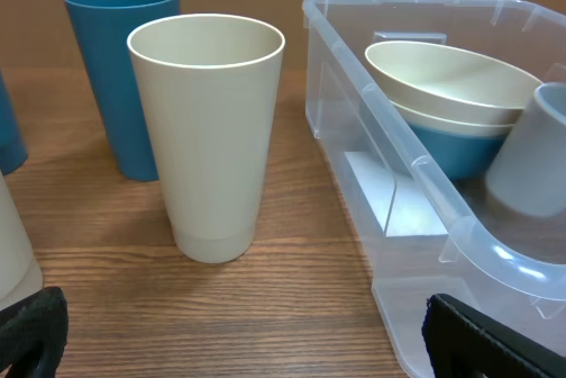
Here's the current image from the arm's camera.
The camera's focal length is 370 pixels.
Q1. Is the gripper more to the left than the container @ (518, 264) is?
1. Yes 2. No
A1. 1

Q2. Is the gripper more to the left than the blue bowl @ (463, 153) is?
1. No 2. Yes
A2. 2

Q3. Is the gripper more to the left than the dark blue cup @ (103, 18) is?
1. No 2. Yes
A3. 1

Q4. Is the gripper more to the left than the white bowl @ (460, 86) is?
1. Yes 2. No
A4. 1

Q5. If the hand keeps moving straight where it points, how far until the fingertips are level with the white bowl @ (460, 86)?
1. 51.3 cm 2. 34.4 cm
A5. 2

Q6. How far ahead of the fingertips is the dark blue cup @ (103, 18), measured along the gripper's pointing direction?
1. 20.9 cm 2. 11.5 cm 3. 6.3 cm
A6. 1

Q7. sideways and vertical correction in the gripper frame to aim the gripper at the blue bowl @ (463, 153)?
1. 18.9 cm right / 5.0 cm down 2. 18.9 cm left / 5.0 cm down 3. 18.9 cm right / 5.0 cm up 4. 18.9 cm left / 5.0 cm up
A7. 1

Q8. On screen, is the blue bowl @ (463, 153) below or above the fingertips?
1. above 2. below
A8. 1

